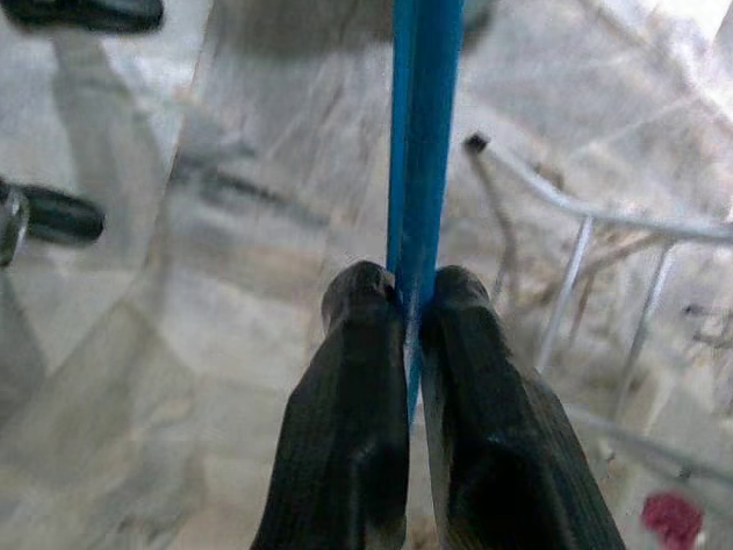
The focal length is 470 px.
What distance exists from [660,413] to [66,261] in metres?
1.25

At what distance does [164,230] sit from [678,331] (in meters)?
1.13

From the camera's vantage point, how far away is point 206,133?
0.70 m

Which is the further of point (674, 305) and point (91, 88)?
point (674, 305)

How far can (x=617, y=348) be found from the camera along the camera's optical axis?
104.2 cm

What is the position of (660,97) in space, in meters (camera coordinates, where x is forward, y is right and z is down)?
(1.006, 0.626, -0.380)

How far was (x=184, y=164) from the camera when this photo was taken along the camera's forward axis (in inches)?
27.43

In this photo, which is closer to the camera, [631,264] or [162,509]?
[162,509]

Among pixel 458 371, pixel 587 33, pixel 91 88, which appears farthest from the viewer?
pixel 587 33

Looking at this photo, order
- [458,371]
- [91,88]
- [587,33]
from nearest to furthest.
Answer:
[458,371] < [91,88] < [587,33]

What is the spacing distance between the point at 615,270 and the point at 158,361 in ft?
2.98

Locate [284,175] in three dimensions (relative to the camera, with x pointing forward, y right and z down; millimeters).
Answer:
(748, -132, -158)

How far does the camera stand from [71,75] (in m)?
0.63

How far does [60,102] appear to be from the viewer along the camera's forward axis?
24.67 inches

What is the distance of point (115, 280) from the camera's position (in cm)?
68.6

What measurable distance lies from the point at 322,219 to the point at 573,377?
2.091 ft

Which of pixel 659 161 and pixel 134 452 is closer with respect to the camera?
pixel 134 452

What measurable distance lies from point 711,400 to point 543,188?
812 mm

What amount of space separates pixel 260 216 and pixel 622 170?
756 millimetres

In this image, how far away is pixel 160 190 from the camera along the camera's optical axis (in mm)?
690

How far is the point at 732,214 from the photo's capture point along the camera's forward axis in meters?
1.14

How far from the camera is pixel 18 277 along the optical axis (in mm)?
639

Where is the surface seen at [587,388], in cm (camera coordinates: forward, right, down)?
(102.3, 47.4, 24.4)
